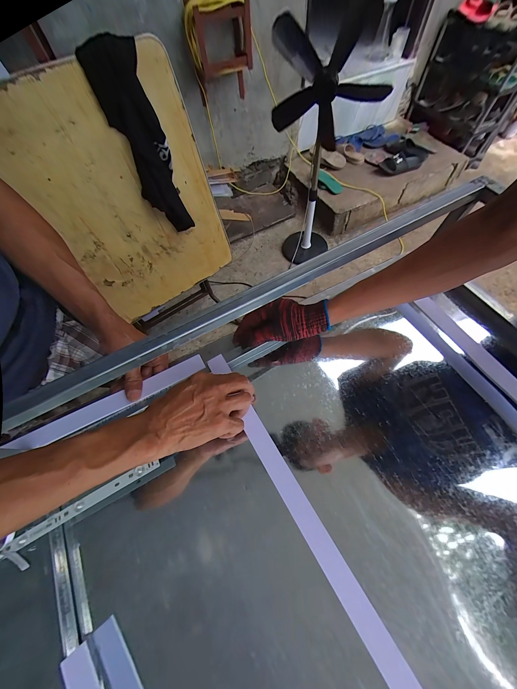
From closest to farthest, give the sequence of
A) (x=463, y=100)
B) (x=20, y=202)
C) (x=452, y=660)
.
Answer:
(x=452, y=660) → (x=20, y=202) → (x=463, y=100)

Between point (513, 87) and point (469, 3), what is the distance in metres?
0.481

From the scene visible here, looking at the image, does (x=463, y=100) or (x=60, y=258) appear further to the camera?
(x=463, y=100)

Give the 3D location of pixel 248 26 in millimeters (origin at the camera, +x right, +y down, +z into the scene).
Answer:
(-47, -1459, 1116)

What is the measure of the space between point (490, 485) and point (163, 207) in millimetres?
1084

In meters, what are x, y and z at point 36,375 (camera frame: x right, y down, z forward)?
(-0.344, 0.049, 0.377)

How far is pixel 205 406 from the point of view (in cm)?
28.9

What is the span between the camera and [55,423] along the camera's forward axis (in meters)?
0.349

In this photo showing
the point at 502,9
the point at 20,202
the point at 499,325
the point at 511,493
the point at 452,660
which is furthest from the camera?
the point at 502,9

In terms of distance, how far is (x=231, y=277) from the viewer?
143.6cm

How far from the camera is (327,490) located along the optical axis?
21.30 inches

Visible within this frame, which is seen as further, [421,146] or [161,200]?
[421,146]

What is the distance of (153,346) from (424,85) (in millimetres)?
2441

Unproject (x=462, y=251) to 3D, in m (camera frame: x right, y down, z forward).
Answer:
(0.246, -0.112, 0.293)

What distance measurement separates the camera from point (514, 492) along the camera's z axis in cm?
51.2

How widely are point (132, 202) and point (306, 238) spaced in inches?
41.30

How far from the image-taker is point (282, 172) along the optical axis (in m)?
1.758

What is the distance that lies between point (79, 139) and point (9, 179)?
172 mm

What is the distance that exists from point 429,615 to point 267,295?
0.416m

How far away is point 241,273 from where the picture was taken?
4.754ft

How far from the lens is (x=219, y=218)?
0.881 m

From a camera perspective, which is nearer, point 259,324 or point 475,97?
point 259,324

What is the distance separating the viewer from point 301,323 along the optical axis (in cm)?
35.8
